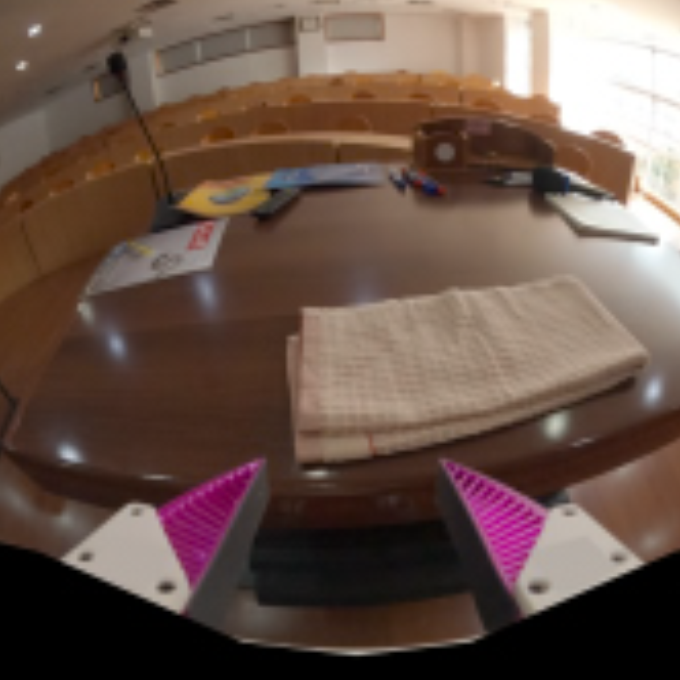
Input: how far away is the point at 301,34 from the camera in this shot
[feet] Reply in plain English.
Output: Its depth is about 15.8 ft.
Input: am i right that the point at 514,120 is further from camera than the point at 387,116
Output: no
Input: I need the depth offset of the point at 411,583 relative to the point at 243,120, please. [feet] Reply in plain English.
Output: Around -7.3 ft, I think.
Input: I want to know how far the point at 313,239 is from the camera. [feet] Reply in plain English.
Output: 1.9 ft, roughly.
